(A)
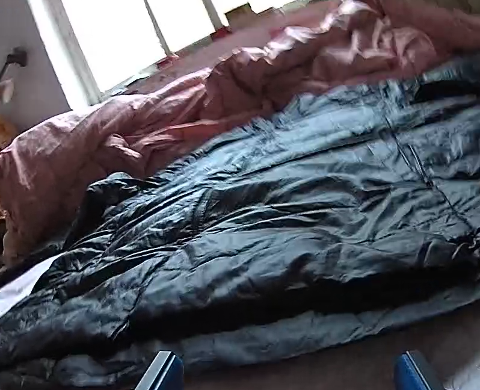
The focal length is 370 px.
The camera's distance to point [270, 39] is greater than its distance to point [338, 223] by 48 inches.
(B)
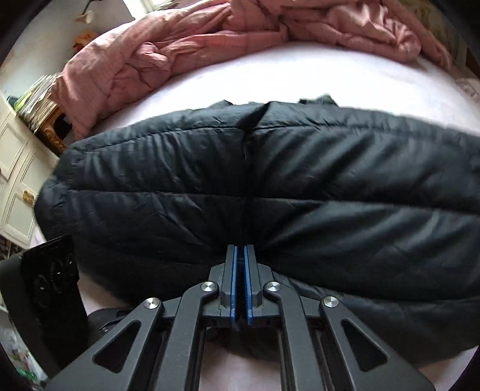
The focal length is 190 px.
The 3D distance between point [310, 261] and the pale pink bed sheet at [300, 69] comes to 13 inches.
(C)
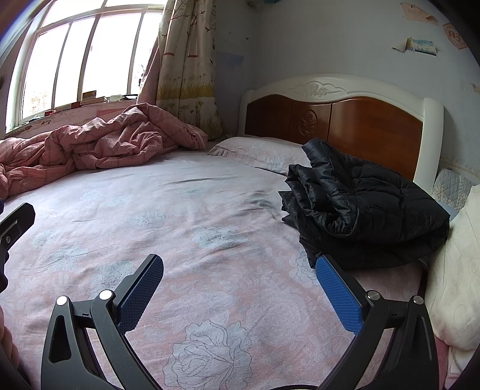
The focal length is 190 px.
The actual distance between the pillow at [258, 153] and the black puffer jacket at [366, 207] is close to 23 inches.
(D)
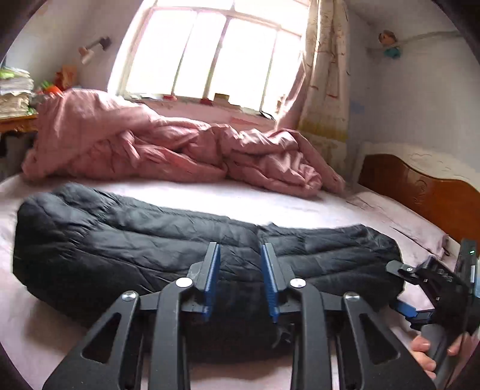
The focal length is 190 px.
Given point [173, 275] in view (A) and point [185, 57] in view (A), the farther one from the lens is point [185, 57] in view (A).
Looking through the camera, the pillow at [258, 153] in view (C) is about 29 inches away.
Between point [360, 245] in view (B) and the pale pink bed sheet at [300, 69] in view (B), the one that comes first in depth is point [360, 245] in view (B).
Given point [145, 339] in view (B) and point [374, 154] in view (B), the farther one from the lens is point [374, 154] in view (B).
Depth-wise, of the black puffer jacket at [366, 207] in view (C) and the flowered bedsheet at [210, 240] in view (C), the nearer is the black puffer jacket.
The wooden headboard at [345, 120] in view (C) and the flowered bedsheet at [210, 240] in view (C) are 33 inches apart.
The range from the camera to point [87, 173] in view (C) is 21 inches.
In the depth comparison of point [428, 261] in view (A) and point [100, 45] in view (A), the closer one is point [428, 261] in view (A).
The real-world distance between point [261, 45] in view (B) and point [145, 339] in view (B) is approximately 22 inches.
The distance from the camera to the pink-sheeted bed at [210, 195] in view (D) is 21 inches.
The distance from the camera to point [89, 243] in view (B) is 5 inches.
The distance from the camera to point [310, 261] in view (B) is 4 inches.
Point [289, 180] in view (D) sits 29 inches from the camera.
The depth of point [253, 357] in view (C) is 4 inches.
